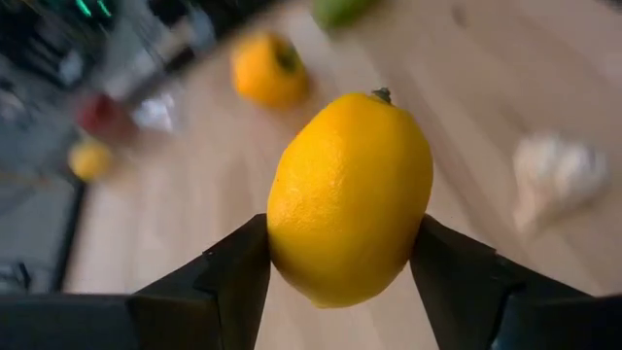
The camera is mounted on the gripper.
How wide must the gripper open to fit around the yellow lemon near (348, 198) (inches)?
roughly 2.2 inches
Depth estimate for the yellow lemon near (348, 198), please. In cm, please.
roughly 8.0 centimetres
